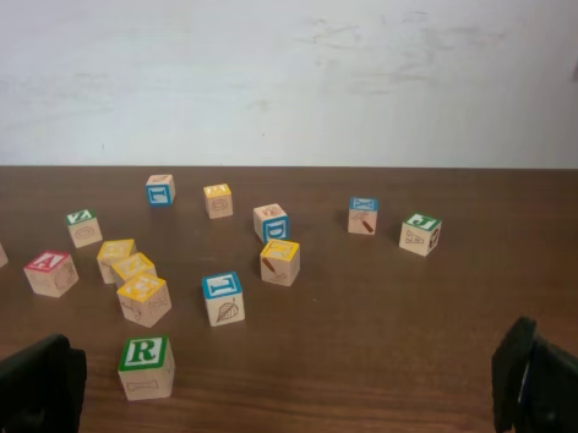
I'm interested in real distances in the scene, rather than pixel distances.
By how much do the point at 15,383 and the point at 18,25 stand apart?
67.2 centimetres

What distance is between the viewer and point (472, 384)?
0.287m

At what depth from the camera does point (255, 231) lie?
0.468 metres

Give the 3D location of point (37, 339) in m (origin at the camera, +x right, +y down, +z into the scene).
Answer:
(-0.211, 0.103, 0.321)

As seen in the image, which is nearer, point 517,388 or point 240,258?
point 517,388

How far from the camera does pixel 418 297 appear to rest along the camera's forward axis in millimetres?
367

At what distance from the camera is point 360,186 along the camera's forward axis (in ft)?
1.883

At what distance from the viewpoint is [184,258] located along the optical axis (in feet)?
1.383

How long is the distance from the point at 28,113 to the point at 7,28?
125 millimetres

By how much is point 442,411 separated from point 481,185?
0.390m

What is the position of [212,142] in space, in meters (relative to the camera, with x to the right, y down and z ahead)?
(-0.123, -0.118, 0.629)

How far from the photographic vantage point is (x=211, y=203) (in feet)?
1.610

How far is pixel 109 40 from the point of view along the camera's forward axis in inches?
22.04

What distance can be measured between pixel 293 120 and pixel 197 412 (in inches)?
17.54

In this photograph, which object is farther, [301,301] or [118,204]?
[118,204]

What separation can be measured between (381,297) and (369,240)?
3.82 inches

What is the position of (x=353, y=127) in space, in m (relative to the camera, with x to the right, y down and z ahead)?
(0.097, -0.135, 0.608)

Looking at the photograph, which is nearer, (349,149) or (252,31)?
(252,31)

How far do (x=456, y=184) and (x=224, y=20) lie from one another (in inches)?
15.70

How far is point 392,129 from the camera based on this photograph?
0.606m

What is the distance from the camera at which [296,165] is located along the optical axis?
2.105 feet

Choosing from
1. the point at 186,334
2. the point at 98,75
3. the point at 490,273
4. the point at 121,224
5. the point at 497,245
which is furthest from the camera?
the point at 98,75

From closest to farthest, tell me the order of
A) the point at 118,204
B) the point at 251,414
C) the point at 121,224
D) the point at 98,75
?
the point at 251,414 → the point at 121,224 → the point at 118,204 → the point at 98,75
